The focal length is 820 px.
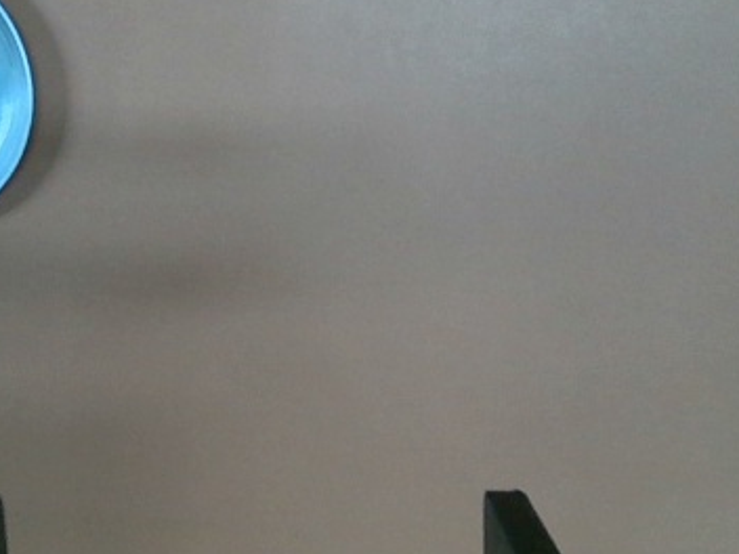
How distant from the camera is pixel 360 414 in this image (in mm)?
632

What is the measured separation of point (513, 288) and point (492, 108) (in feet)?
0.436

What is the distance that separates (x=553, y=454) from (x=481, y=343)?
0.347 ft

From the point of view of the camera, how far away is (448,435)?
63.8 centimetres

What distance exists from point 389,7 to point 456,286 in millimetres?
206

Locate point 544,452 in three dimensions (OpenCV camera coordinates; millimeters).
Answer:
(132, 132, 644)

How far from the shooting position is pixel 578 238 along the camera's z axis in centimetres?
59.9

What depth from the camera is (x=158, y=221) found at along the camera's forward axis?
0.587 m

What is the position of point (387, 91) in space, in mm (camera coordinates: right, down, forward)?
(12, -131, 566)

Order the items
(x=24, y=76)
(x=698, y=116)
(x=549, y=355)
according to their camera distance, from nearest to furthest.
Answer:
1. (x=24, y=76)
2. (x=698, y=116)
3. (x=549, y=355)

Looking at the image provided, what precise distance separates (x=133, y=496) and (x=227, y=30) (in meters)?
0.370

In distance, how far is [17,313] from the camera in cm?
60.3

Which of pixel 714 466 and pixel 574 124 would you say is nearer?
pixel 574 124

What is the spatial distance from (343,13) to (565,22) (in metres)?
0.153

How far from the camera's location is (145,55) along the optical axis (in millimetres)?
554

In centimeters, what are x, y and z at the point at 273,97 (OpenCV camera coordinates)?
(-6.8, -12.7, 56.5)

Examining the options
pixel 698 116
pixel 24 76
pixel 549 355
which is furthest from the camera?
pixel 549 355

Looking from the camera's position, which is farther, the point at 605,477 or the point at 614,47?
the point at 605,477

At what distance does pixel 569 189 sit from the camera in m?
0.589

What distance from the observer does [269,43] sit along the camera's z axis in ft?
1.818

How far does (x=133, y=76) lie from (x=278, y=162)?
12.0 cm

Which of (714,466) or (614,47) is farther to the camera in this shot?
(714,466)

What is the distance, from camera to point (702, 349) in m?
0.624
